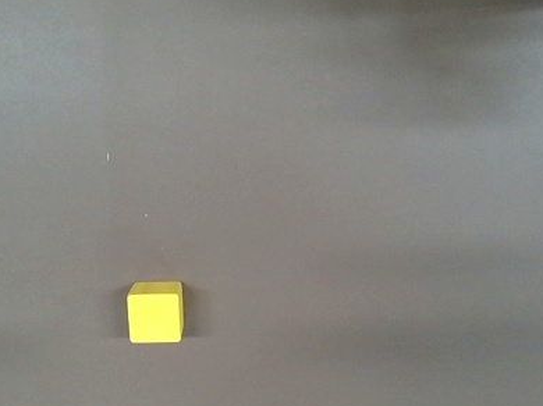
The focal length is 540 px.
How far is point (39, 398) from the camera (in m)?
0.587
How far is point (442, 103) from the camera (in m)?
0.510
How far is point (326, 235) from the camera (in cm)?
54.2
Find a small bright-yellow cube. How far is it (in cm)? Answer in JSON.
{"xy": [153, 301], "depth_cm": 50.6}
